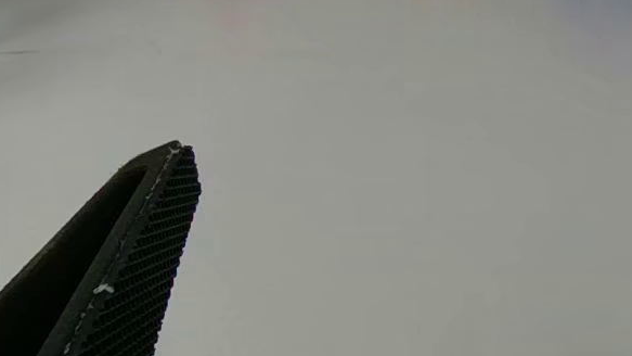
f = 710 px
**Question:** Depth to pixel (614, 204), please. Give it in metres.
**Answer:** Around 0.310 metres.

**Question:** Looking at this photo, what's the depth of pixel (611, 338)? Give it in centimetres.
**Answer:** The camera is 25.2 centimetres from pixel (611, 338).

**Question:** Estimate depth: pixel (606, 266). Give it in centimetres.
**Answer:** About 28.0 centimetres.

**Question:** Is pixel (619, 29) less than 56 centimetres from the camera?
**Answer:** yep

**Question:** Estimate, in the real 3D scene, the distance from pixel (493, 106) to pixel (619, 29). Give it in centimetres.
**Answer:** I get 12.7 centimetres.

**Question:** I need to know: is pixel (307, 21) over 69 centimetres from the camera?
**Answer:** nope

